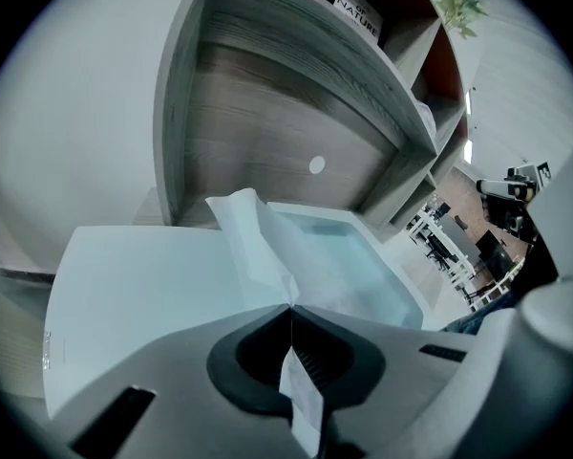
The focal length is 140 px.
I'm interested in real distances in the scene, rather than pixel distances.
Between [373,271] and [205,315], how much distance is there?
11.62 inches

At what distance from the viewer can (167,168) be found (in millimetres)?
151

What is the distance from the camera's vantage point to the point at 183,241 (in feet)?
0.578

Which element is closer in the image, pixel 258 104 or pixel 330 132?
pixel 258 104

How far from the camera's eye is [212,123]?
0.705 feet

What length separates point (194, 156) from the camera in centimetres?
24.2

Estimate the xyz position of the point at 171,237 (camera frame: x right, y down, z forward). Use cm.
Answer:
(-15.9, 1.0, 17.0)

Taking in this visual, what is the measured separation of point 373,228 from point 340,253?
12.71 inches

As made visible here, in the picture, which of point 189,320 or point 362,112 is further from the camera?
point 362,112

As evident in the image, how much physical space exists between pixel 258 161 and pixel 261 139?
1.90 inches

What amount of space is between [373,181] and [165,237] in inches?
24.56

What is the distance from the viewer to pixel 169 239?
0.166 meters

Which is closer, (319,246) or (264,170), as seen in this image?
(319,246)

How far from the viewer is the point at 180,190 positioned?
0.234 m

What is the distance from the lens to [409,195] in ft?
1.302

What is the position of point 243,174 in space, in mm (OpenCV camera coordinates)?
(-98, -125, 311)

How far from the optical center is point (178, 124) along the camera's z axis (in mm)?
157

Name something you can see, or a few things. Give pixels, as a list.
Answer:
- clear sleeve [251, 237]
